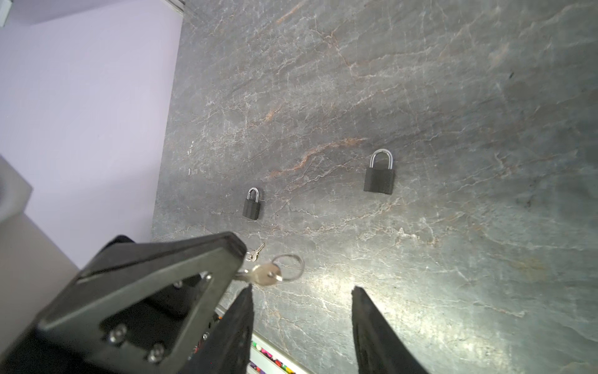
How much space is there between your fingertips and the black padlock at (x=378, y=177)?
~184 millimeters.

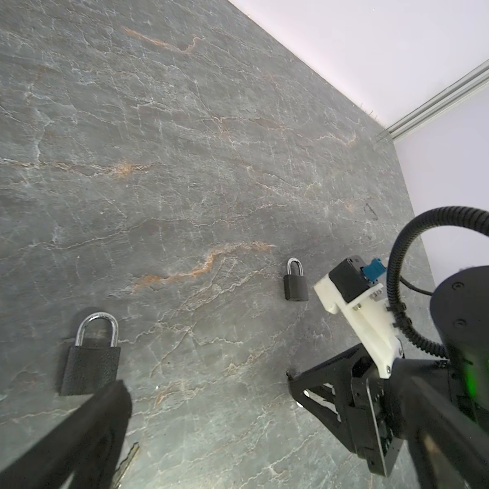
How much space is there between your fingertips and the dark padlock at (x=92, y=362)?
~148 millimeters.

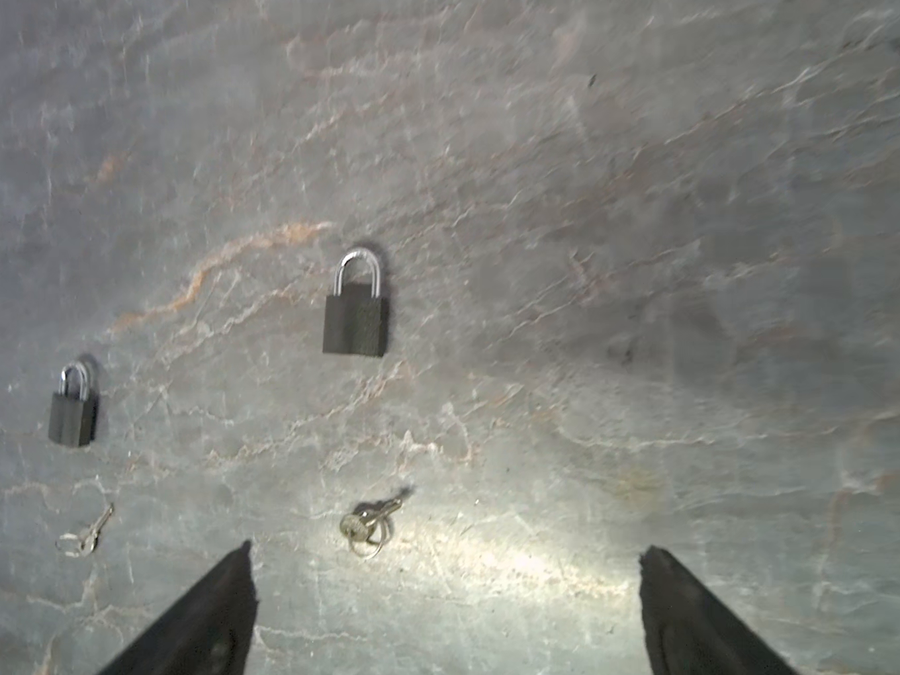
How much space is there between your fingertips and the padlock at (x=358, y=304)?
~144 millimeters.

